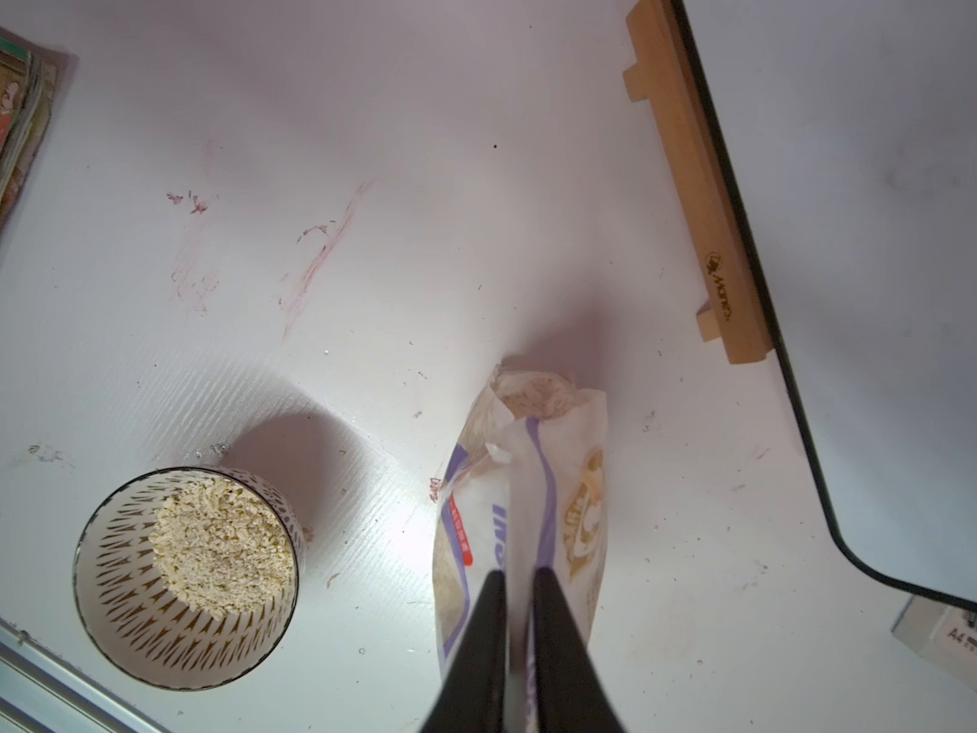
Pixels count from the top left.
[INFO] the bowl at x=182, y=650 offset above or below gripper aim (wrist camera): Down by 6.1 in
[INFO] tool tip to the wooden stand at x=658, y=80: 9.4 in
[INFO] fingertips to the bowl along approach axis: 3.0 in
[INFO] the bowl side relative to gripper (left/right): Left
